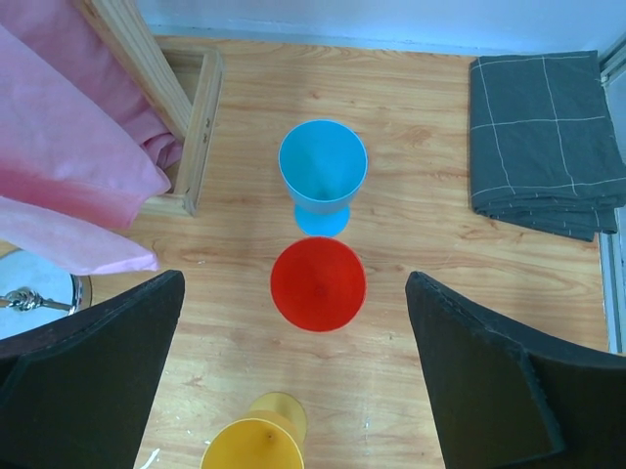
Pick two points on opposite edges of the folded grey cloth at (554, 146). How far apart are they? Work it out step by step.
Physical span ≈ 19.1 cm
Edges: (468, 149), (617, 145)
Span in the image = √((617 - 468)² + (149 - 145)²) = 149 px
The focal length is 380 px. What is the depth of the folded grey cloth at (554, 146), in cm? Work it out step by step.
Depth = focal length × physical span / span in the image = 380 × 19.1 / 149 = 48.7 cm
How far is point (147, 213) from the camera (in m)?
0.519
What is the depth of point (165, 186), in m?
0.382
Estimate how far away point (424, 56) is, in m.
0.573
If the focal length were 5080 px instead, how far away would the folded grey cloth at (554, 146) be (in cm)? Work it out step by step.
Depth = focal length × physical span / span in the image = 5080 × 19.1 / 149 = 651.2 cm
